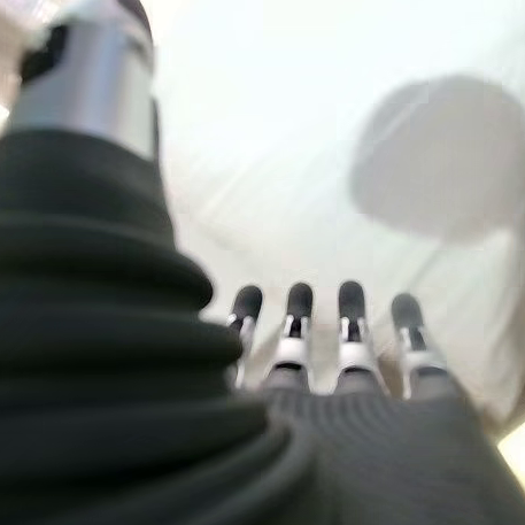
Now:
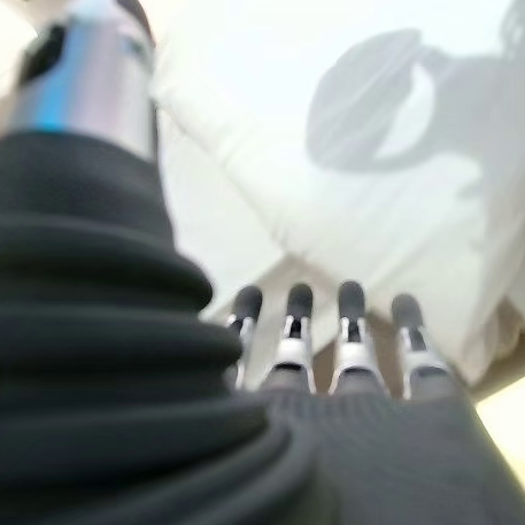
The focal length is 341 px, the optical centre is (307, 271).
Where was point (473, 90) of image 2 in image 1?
[442, 205]
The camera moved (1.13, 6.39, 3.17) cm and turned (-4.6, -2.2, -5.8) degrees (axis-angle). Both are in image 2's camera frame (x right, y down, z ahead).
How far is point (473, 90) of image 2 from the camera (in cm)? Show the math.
In image 1: (442, 205)
Lens distortion: small
Without the rotation = (442, 205) rotated by (4.6, 2.2, 5.8) degrees = (468, 190)
Shift in y = 190 - 90 = 100 px
Pixels from centre = 190 - 271 = -81 px
Depth = (focal length * move down - pixels from centre * move ahead) / shift = (341 * 6.39 - (-81) * 3.17) / 100 = (2178.99 - (-256.77)) / 100 = 2435.76 / 100 = 24.4 cm
